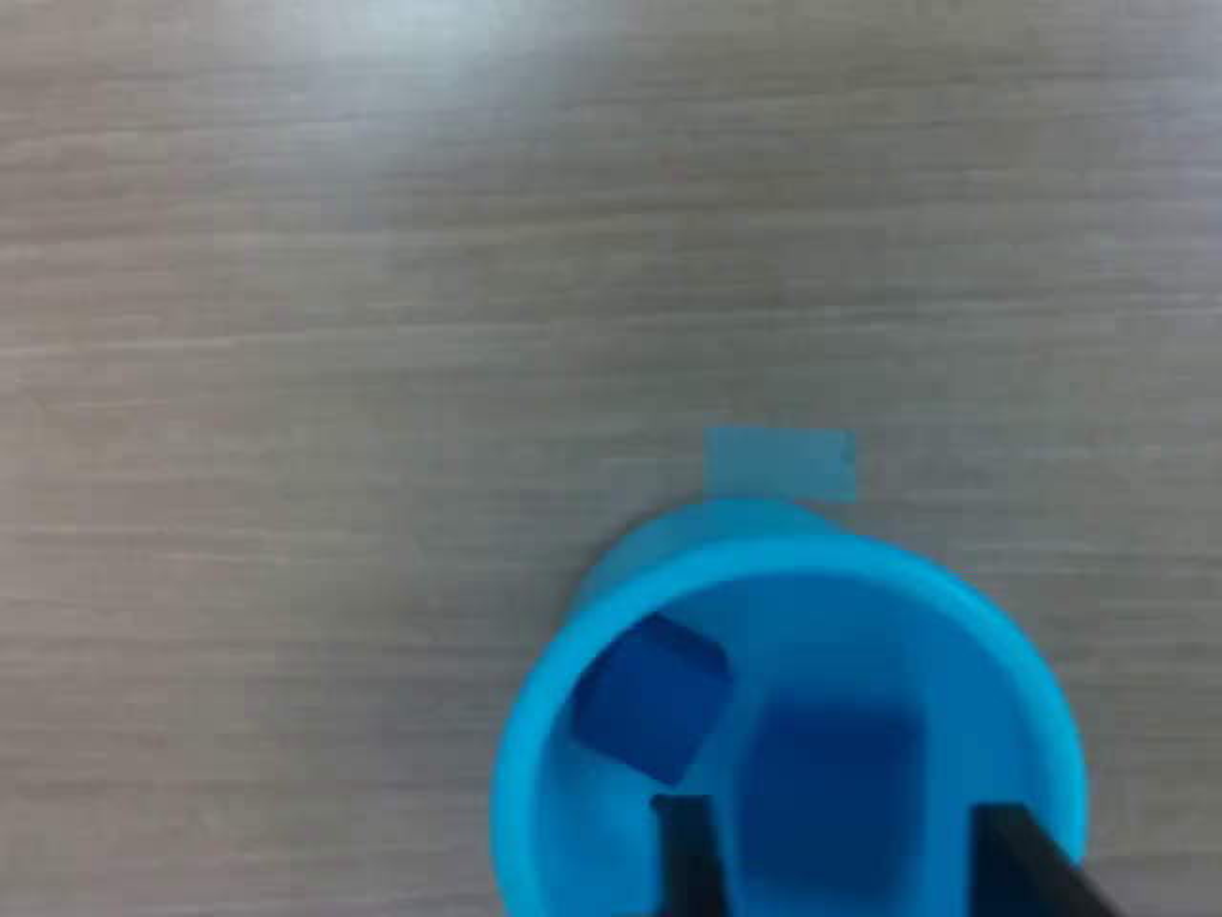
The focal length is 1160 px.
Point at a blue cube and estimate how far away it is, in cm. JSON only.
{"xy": [652, 698], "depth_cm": 23.6}
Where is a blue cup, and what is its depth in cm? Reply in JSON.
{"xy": [753, 658], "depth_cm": 26.1}
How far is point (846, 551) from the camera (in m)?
0.191
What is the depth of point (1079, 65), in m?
0.249
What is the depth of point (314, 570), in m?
0.264
